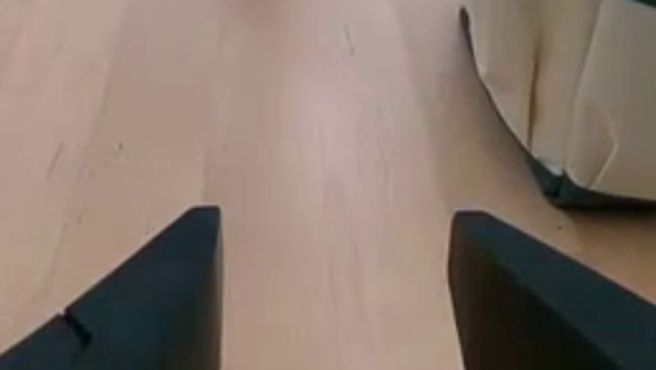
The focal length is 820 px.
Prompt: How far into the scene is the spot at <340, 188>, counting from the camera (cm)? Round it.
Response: 32cm.

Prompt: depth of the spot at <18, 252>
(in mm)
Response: 277mm.

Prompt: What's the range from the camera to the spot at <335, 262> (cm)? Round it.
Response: 29cm.

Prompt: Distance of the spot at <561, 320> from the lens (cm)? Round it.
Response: 8cm.

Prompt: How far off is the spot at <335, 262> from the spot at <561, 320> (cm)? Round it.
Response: 22cm.

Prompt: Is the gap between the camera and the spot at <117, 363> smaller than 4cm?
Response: Nope.

